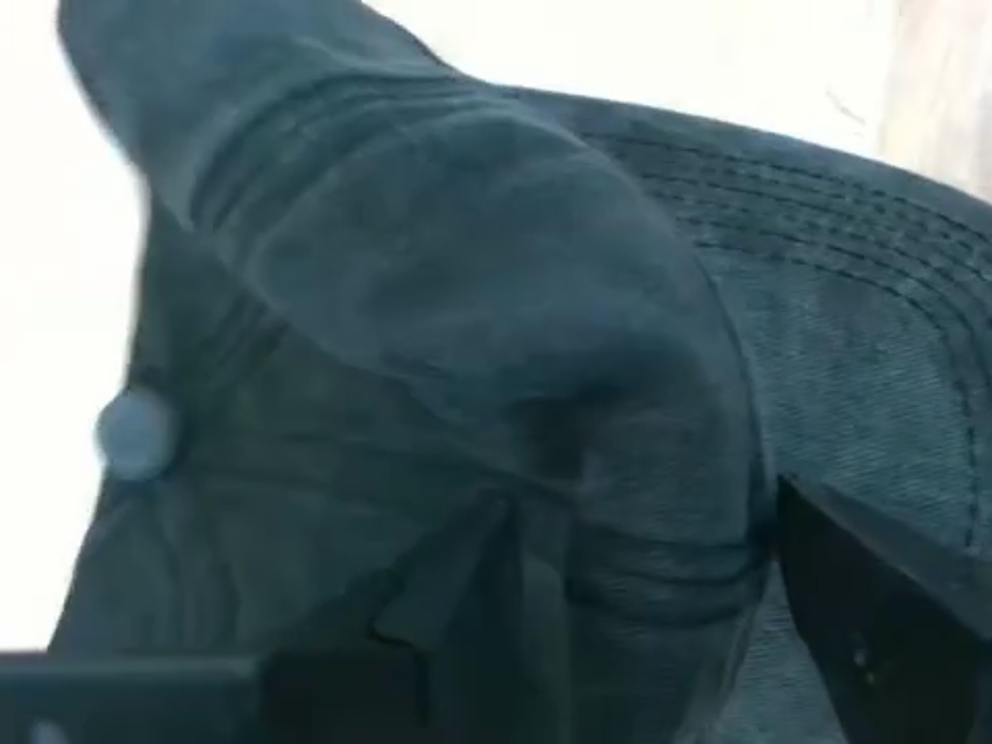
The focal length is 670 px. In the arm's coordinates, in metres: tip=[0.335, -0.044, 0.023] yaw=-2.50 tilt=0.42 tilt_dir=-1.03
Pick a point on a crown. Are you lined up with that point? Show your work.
Crown: pixel (637, 515)
Going straight down, the gripper lands at: (644, 495)
Gap right in the picture ~ -0.003 m
Gap up in the picture ~ -0.001 m
Picture right, in the arm's axes = (cos(yaw), sin(yaw)) = (cos(-2.50), sin(-2.50)) = (-0.801, -0.598)
Picture up, in the arm's axes = (-sin(yaw), cos(yaw)) = (0.598, -0.801)
Move = gap right * picture right + gap up * picture up = -0.003 * (-0.801, -0.598) + (-0.001) * (0.598, -0.801) = (0.002, 0.003) m
New position = tip + move = (0.335, -0.044) + (0.002, 0.003) = (0.337, -0.041) m
Length of the move = sqrt(0.002**2 + 0.003**2) = 0.004 m
Lined up (within 0.02 m)? 0.004 < 0.02, so yes
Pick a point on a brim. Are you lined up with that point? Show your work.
Brim: pixel (990, 354)
Going straight down, the gripper lands at: (644, 495)
Gap right in the picture ~ 0.062 m
Gap up in the picture ~ 0.024 m
Picture right, in the arm's axes = (cos(yaw), sin(yaw)) = (cos(-2.50), sin(-2.50)) = (-0.801, -0.598)
Picture up, in the arm's axes = (-sin(yaw), cos(yaw)) = (0.598, -0.801)
Move = gap right * picture right + gap up * picture up = 0.062 * (-0.801, -0.598) + 0.024 * (0.598, -0.801) = (-0.035, -0.056) m
New position = tip + move = (0.335, -0.044) + (-0.035, -0.056) = (0.300, -0.100) m
Length of the move = sqrt((-0.035)**2 + (-0.056)**2) = 0.066 m
Lined up (within 0.02 m)? 0.066 >= 0.02, so no
